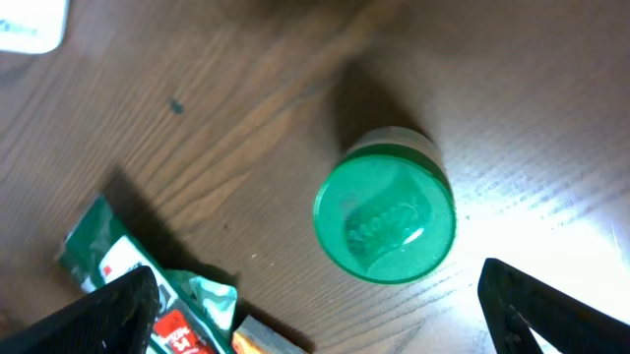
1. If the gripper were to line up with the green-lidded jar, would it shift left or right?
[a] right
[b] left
a
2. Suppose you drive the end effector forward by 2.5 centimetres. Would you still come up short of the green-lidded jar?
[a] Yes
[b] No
a
